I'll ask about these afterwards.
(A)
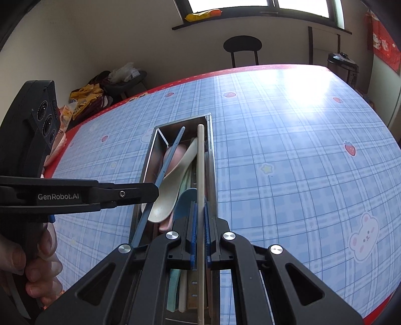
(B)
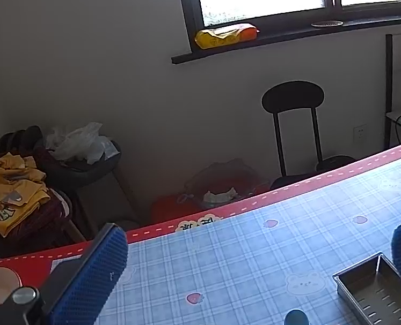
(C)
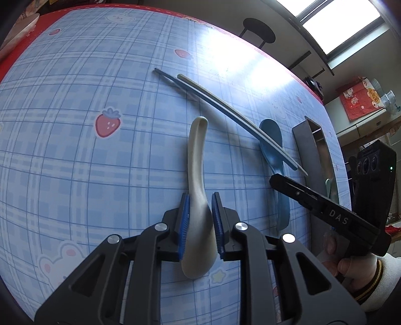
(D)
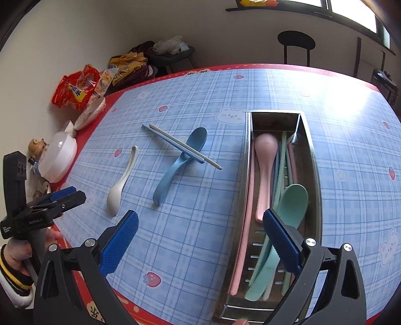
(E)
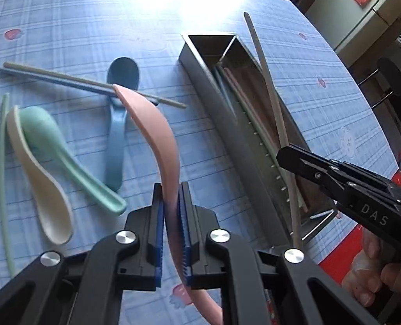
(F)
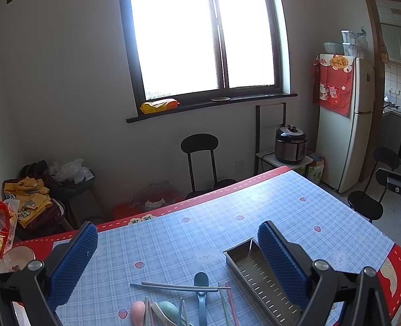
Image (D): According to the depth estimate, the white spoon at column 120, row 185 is 26.8 centimeters from the camera.
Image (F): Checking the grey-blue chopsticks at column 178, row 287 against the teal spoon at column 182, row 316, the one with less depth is the teal spoon.
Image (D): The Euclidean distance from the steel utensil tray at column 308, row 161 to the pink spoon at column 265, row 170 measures 6.4 centimeters.
